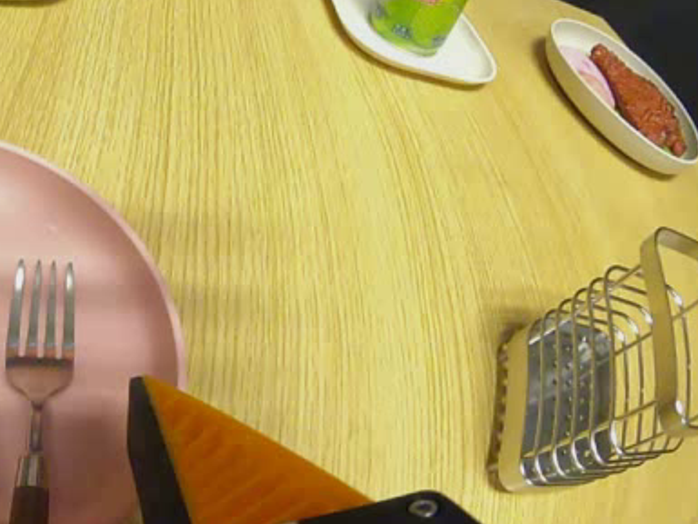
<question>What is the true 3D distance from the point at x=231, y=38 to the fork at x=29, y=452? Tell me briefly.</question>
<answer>I get 0.301 m.</answer>
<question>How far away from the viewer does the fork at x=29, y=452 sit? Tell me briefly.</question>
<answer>Maybe 0.162 m.</answer>
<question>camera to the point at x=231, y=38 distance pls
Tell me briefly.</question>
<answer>It's about 0.349 m away.</answer>
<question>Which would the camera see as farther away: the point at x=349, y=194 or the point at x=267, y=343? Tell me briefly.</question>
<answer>The point at x=349, y=194 is farther.</answer>
